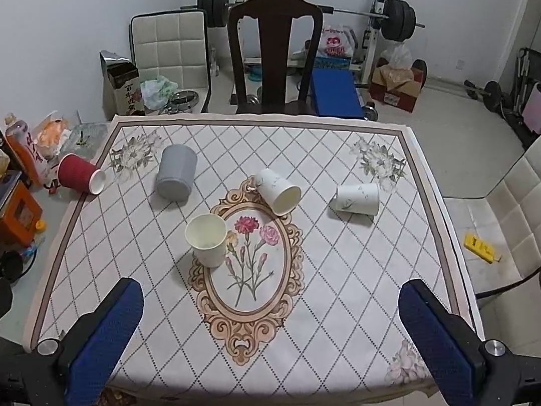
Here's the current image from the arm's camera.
Would it be wrong to deny that the red cup is to the right of the grey mug, from the camera's perspective? no
With a barrier placed midway between the red cup and the grey mug, which side of it in the image, left or right, would the arm reach to grab the grey mug? right
